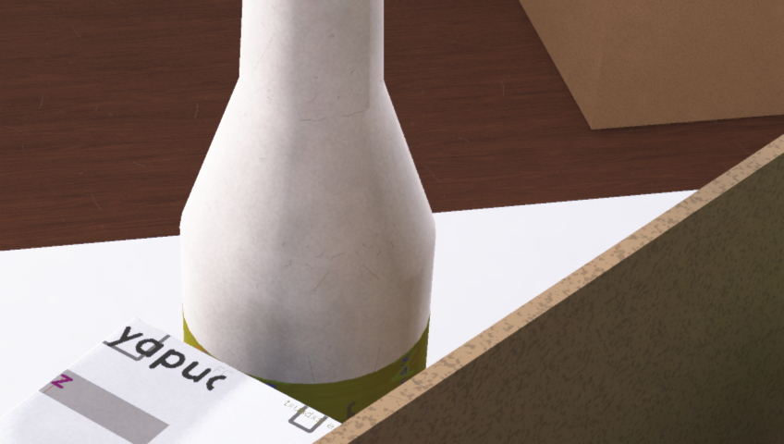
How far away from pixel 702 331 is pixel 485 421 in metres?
0.08

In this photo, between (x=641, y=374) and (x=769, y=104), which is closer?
(x=641, y=374)

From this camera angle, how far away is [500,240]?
2.022 ft

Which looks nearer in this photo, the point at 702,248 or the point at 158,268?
the point at 702,248

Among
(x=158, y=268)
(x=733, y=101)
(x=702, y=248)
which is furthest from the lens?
(x=733, y=101)

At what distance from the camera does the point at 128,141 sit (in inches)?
69.07

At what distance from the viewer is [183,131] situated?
1774mm

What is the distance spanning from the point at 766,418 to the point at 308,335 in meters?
0.14

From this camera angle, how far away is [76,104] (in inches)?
71.13

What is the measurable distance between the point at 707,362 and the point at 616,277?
66mm

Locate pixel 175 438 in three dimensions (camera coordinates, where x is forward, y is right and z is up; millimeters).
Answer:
(337, -44, -44)

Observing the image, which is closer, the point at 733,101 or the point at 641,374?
the point at 641,374

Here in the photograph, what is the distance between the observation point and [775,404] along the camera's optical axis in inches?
17.03

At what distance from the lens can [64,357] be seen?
1.811 ft

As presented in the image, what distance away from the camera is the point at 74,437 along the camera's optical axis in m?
0.34

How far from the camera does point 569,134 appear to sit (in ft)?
5.92

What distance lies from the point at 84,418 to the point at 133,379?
0.01 m

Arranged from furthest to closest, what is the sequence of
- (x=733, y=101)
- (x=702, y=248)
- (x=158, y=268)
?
(x=733, y=101) → (x=158, y=268) → (x=702, y=248)

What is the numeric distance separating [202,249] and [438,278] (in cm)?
23.4

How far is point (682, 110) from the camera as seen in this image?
1.82 meters

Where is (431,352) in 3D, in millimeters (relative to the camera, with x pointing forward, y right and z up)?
(563, 13, -45)

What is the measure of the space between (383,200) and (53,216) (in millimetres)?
1320

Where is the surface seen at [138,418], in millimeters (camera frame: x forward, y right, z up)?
(341, -53, -41)
